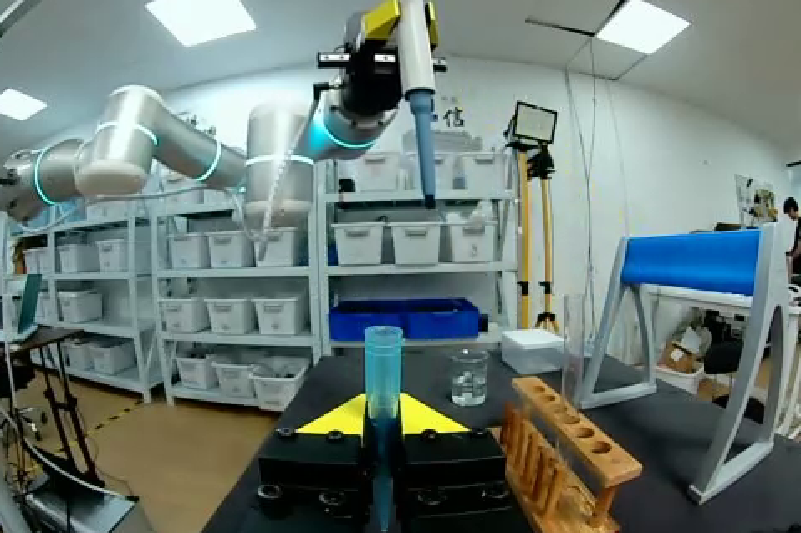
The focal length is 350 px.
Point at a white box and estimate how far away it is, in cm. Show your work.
Pixel: (417, 239)
Opposite edges: (393, 243), (438, 243)
Size in the image = 438 - 393 = 45 px
Physical size: about 24.6 cm
Depth = focal length * physical size / size in the image = 350 * 24.6 / 45 = 191.3 cm
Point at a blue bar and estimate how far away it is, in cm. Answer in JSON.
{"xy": [647, 264], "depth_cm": 39.0}
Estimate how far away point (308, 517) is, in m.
0.066
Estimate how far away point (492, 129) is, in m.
2.486
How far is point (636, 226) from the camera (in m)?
2.484
